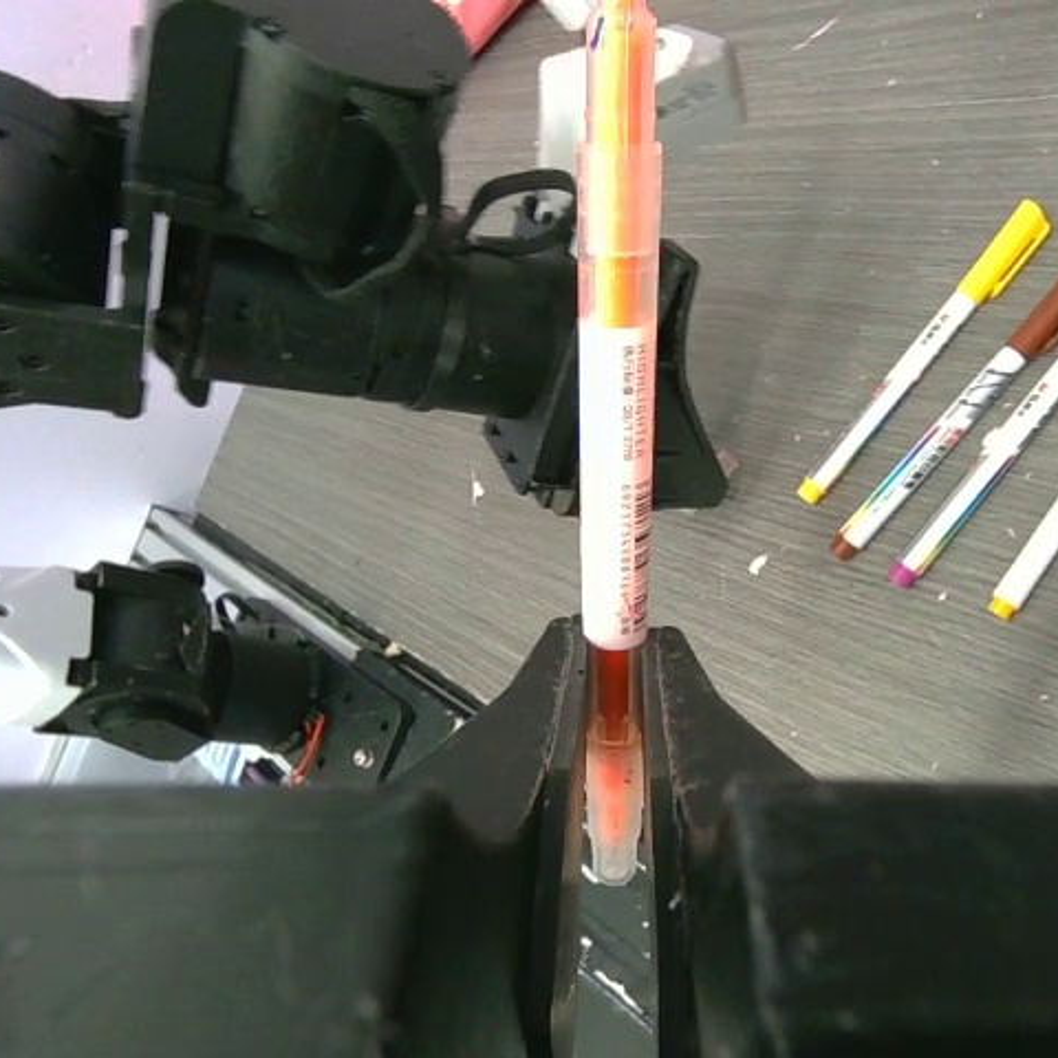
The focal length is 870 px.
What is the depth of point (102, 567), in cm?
41.5
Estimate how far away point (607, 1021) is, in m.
0.35
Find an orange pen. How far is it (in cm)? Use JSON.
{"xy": [620, 155], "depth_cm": 10.0}
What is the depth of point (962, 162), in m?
0.36
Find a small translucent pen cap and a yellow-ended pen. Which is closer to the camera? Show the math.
Small translucent pen cap: at (613, 781), depth ≈ 14.2 cm
Yellow-ended pen: at (1021, 236), depth ≈ 32.5 cm
Compare the depths: 14.2 < 32.5
Answer: small translucent pen cap
